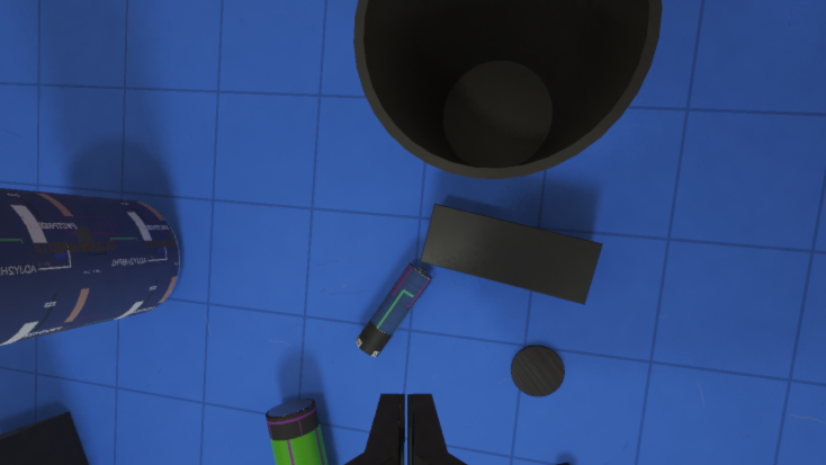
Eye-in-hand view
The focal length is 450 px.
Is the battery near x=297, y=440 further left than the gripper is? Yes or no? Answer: Yes.
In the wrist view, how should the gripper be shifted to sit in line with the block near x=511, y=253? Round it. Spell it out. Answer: Right five centimetres, up three centimetres.
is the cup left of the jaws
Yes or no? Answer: No.
